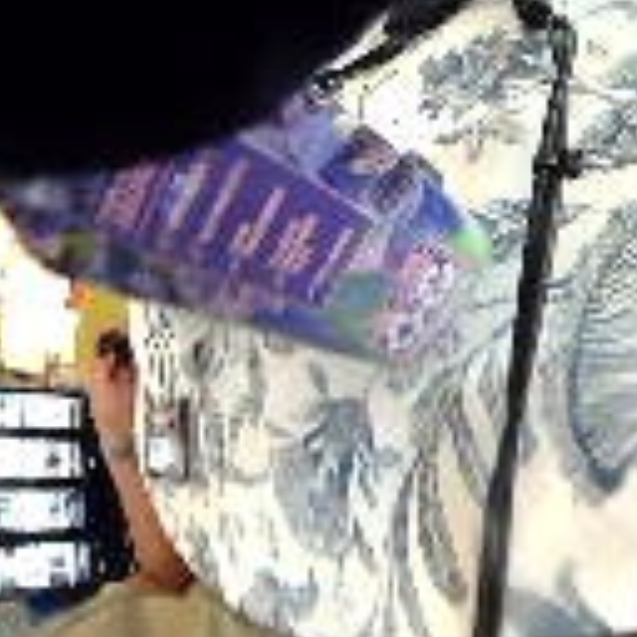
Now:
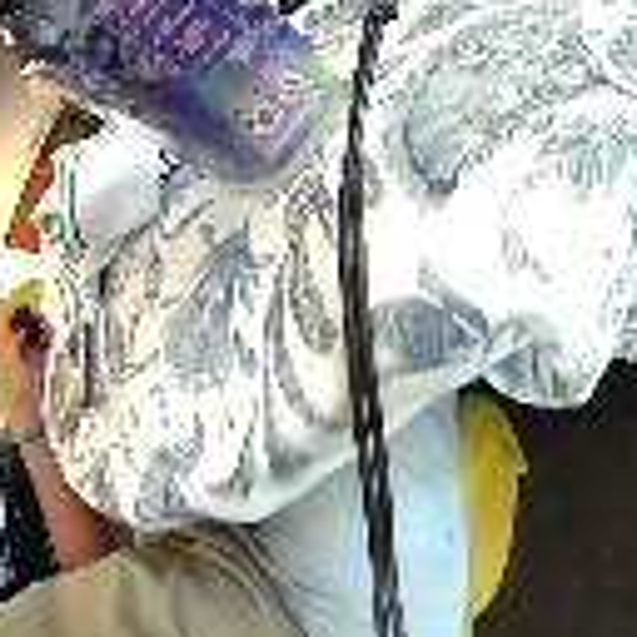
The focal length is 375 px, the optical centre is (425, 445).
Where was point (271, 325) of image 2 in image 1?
[394, 539]
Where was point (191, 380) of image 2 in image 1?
[304, 533]
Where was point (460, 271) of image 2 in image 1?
[601, 593]
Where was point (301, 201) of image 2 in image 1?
[434, 410]
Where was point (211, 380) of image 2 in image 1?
[327, 549]
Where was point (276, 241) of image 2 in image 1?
[402, 440]
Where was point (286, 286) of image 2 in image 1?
[413, 503]
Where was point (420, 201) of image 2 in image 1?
[575, 483]
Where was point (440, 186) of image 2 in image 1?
[601, 475]
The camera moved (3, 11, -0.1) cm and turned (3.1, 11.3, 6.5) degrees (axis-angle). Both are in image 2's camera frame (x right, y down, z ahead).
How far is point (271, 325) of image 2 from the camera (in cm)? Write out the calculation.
Match in image 1: (394, 539)
Lens distortion: too large to triangulate
Depth ≈ 16.1 cm
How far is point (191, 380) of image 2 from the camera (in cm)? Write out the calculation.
Match in image 1: (304, 533)
Lens distortion: too large to triangulate
Depth ≈ 19.0 cm
